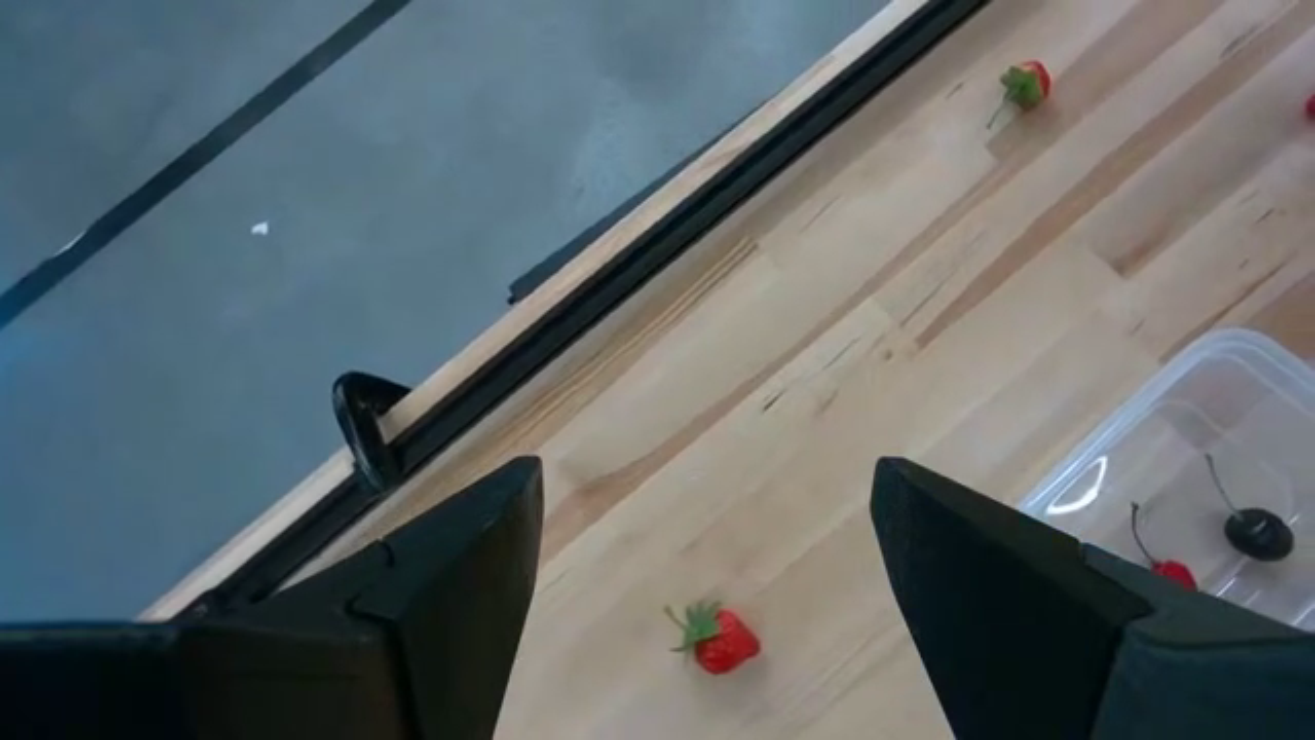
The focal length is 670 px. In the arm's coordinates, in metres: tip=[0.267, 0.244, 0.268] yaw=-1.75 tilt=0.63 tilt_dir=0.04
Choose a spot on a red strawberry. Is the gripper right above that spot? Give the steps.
Red strawberry: at (720, 638)
Going straight down, the gripper lands at: (763, 540)
Offset right in the image ≈ -0.023 m
Offset up in the image ≈ -0.050 m
Image right, in the arm's axes = (cos(yaw), sin(yaw)) = (cos(-1.75), sin(-1.75)) = (-0.178, -0.984)
Image up, in the arm's axes = (-sin(yaw), cos(yaw)) = (0.984, -0.178)
Move = offset right × image right + offset up × image up = -0.023 × (-0.178, -0.984) + (-0.050) × (0.984, -0.178) = (-0.045, 0.032) m
New position = tip + move = (0.267, 0.244) + (-0.045, 0.032) = (0.222, 0.276) m
Distance to move = √((-0.045)² + 0.032²) = 0.055 m
Lined up (within 0.02 m)? 0.055 ≥ 0.02, so no
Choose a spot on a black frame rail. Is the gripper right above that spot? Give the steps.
Black frame rail: at (253, 582)
Going straight down, the gripper lands at: (763, 540)
Offset right in the image ≈ -0.305 m
Offset up in the image ≈ -0.024 m
Image right, in the arm's axes = (cos(yaw), sin(yaw)) = (cos(-1.75), sin(-1.75)) = (-0.178, -0.984)
Image up, in the arm's axes = (-sin(yaw), cos(yaw)) = (0.984, -0.178)
Move = offset right × image right + offset up × image up = -0.305 × (-0.178, -0.984) + (-0.024) × (0.984, -0.178) = (0.031, 0.304) m
New position = tip + move = (0.267, 0.244) + (0.031, 0.304) = (0.298, 0.548) m
Distance to move = √(0.031² + 0.304²) = 0.306 m
Lined up (within 0.02 m)? 0.306 ≥ 0.02, so no
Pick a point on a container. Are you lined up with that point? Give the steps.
Container: at (1221, 408)
Going straight down, the gripper lands at: (763, 540)
Offset right in the image ≈ 0.249 m
Offset up in the image ≈ 0.066 m
Image right, in the arm's axes = (cos(yaw), sin(yaw)) = (cos(-1.75), sin(-1.75)) = (-0.178, -0.984)
Image up, in the arm's axes = (-sin(yaw), cos(yaw)) = (0.984, -0.178)
Move = offset right × image right + offset up × image up = 0.249 × (-0.178, -0.984) + 0.066 × (0.984, -0.178) = (0.021, -0.257) m
New position = tip + move = (0.267, 0.244) + (0.021, -0.257) = (0.288, -0.013) m
Distance to move = √(0.021² + (-0.257)²) = 0.258 m
Lined up (within 0.02 m)? 0.258 ≥ 0.02, so no
